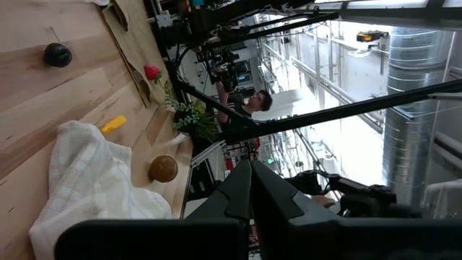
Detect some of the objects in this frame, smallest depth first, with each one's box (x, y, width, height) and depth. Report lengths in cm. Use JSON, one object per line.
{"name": "white cloth", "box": [30, 121, 141, 139], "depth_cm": 24.1}
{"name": "black round object", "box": [44, 43, 28, 25], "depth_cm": 25.1}
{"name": "yellow plastic object", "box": [101, 116, 25, 18], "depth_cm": 35.0}
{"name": "brown wooden ball", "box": [148, 155, 30, 28], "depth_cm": 43.9}
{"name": "red strawberry", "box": [144, 65, 17, 15], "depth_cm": 52.0}
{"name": "green potted plant", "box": [164, 80, 53, 62], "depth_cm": 64.2}
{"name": "silver metal duct", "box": [383, 27, 69, 180], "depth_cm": 182.1}
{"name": "yellow plastic object", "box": [357, 34, 16, 8], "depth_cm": 276.4}

